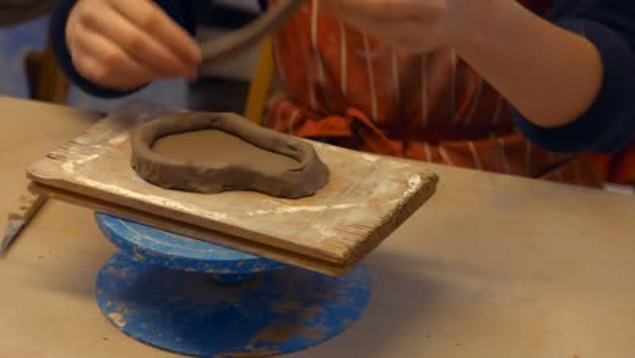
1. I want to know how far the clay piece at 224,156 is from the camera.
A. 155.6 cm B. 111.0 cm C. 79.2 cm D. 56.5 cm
B
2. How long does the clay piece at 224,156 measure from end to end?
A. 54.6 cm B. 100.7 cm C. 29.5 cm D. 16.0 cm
D
